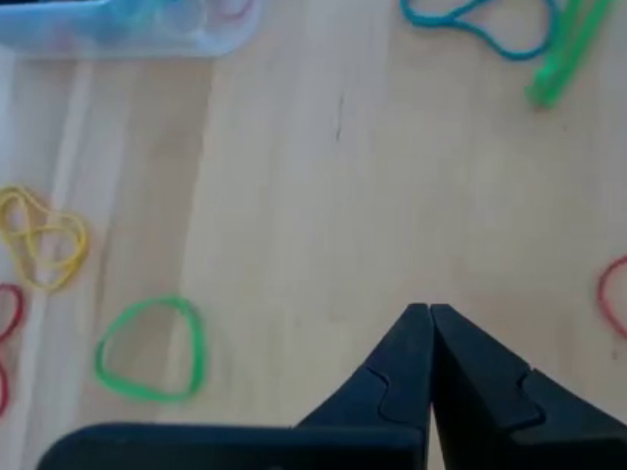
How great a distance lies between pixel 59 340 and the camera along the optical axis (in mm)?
276

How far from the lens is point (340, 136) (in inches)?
9.21

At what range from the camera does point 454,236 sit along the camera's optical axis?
20.7 cm

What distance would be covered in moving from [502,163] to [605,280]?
0.06 meters

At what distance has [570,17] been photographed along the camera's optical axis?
0.20m

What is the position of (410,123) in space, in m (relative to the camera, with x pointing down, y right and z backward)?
(-0.051, 0.045, -0.222)

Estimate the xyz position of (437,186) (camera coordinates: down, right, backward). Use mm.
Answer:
(-21, 55, -213)

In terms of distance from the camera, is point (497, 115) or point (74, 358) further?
point (74, 358)

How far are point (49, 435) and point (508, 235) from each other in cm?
25.3

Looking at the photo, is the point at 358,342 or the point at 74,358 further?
the point at 74,358

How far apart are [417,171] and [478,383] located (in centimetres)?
16.0

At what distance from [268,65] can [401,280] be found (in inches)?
5.12

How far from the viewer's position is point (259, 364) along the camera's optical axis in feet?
0.76

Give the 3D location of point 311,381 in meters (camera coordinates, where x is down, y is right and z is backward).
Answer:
(0.066, 0.000, -0.220)

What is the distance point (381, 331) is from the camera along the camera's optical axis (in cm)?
21.2

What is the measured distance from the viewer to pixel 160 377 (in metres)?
0.25

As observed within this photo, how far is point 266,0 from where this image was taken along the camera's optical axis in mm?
262

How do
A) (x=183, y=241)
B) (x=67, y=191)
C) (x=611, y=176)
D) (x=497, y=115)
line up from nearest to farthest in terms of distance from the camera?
(x=611, y=176)
(x=497, y=115)
(x=183, y=241)
(x=67, y=191)

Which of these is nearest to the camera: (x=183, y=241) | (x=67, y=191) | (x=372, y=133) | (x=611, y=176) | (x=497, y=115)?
(x=611, y=176)

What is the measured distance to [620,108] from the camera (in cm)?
19.0

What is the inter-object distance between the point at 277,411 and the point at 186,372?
0.168 ft

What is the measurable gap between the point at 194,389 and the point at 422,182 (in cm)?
14.6

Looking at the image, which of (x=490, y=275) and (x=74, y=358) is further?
(x=74, y=358)
